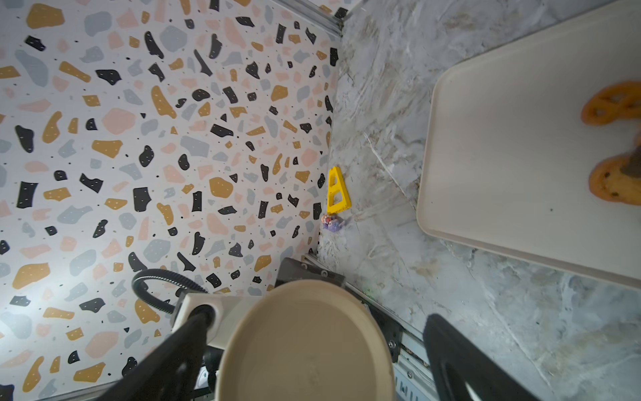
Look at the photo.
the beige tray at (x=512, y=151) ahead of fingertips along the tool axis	23.9 centimetres.
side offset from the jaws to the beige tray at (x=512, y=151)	Right 26.6 centimetres.
